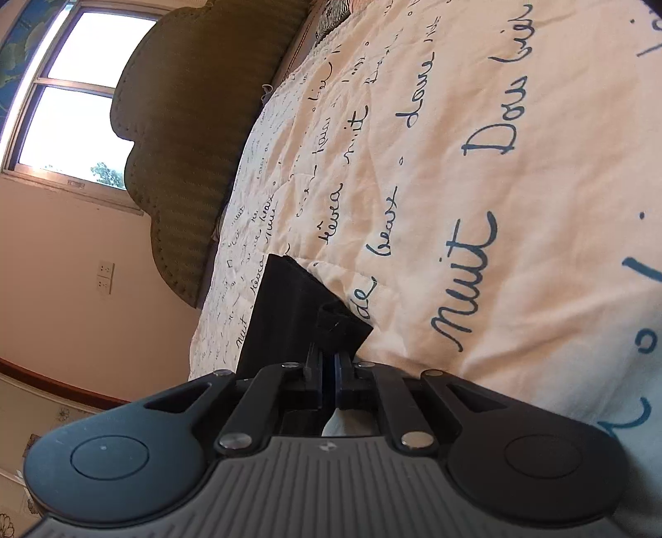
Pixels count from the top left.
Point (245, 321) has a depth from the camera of 342 mm.
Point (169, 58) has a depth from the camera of 1082 mm.
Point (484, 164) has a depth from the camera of 93 mm.
